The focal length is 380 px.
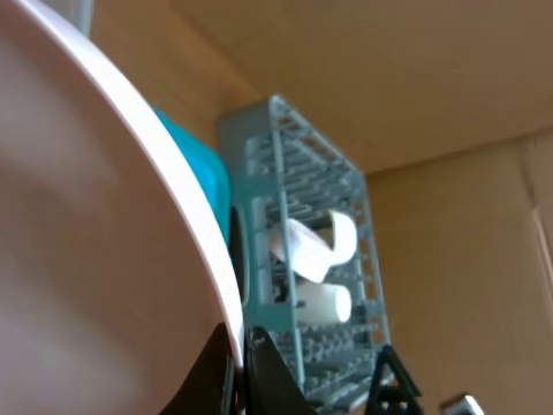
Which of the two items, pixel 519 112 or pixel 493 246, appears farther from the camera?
pixel 493 246

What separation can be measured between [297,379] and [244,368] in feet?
1.431

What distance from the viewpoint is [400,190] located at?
3.845 ft

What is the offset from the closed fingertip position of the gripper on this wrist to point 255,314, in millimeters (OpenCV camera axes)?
(-21, 113, 421)

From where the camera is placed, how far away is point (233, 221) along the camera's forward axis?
1.850ft

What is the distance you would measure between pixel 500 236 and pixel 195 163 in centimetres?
85.1

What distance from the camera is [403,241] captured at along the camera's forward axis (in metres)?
1.126

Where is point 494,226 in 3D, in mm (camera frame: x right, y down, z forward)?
(561, 50, 1024)

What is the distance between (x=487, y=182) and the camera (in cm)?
106.4

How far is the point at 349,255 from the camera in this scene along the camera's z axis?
28.82 inches

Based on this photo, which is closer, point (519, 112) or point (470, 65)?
point (470, 65)

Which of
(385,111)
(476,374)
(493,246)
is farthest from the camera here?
(493,246)

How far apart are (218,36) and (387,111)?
1.439ft

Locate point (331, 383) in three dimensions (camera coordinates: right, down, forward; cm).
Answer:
(9.4, 31.1, 67.1)

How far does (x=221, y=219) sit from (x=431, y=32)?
49.5cm

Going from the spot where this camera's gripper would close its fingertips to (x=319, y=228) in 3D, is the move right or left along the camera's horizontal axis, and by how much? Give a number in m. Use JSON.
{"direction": "right", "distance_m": 0.091}

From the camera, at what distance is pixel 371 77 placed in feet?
2.542

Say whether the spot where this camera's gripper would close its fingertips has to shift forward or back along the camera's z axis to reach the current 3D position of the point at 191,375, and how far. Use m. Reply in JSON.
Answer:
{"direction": "back", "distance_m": 0.030}

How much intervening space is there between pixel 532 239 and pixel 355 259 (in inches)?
17.26

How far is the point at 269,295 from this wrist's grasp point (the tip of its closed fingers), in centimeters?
43.0

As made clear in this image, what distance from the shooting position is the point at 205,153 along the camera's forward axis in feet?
1.787

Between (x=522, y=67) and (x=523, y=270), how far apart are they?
48.0cm

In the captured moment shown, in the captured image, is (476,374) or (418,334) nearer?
(476,374)

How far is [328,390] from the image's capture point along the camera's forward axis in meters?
0.654

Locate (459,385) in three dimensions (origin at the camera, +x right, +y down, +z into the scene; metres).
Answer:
(0.443, 0.437, 0.956)

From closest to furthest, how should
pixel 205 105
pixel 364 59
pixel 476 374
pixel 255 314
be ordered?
pixel 255 314, pixel 205 105, pixel 364 59, pixel 476 374

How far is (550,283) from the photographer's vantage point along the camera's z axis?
93.4cm
